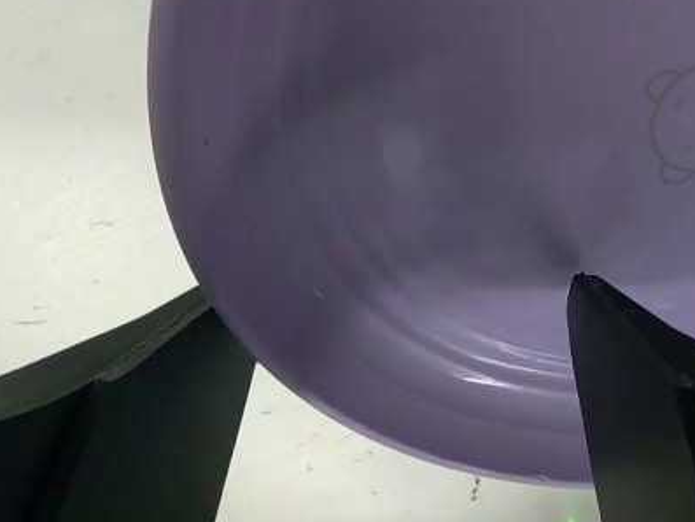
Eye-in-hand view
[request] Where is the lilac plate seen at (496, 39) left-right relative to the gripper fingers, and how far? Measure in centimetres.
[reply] 1.7 cm right
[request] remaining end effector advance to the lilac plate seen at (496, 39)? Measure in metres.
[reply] 0.025 m
